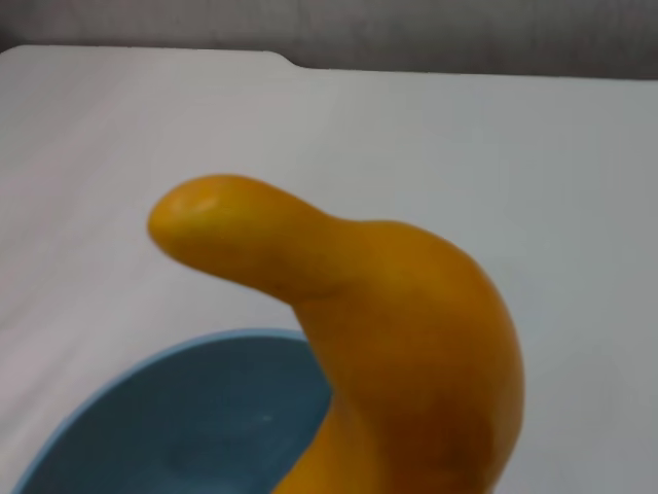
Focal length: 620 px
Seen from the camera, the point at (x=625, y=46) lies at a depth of 42.5 centimetres.
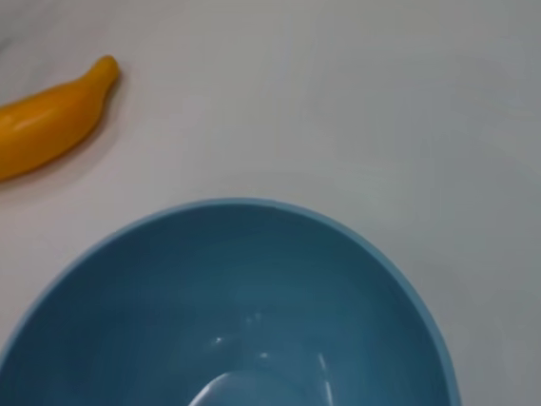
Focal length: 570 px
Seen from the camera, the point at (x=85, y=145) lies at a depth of 33.4 centimetres.
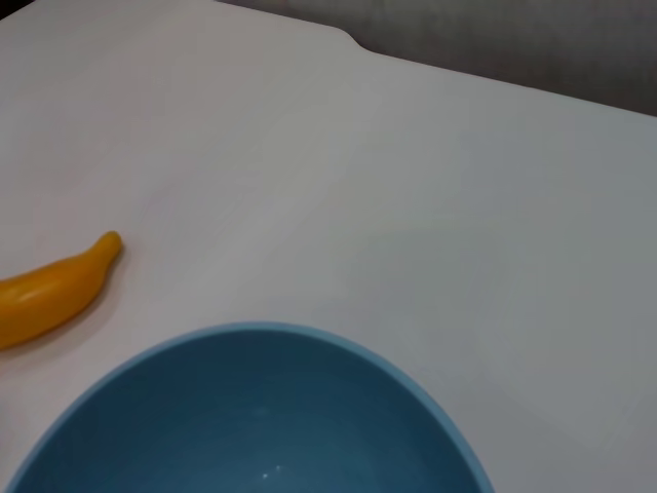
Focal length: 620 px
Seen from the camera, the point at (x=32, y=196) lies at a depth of 47.5 centimetres.
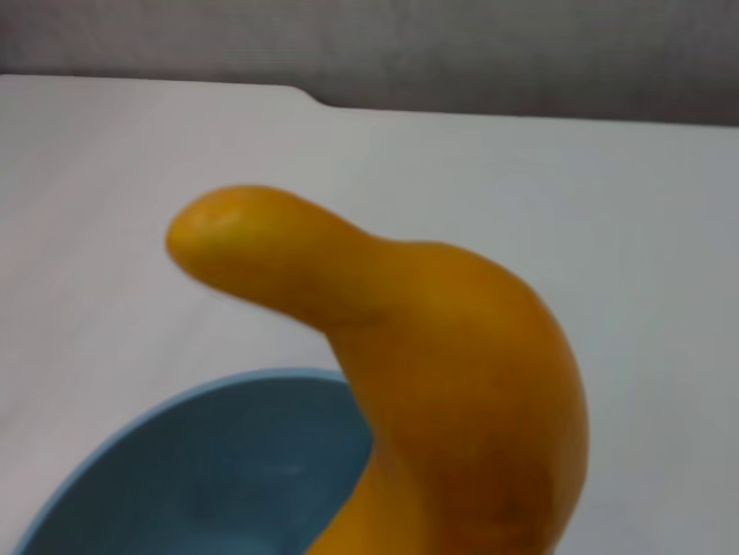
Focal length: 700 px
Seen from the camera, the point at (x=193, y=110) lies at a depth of 58.0 centimetres.
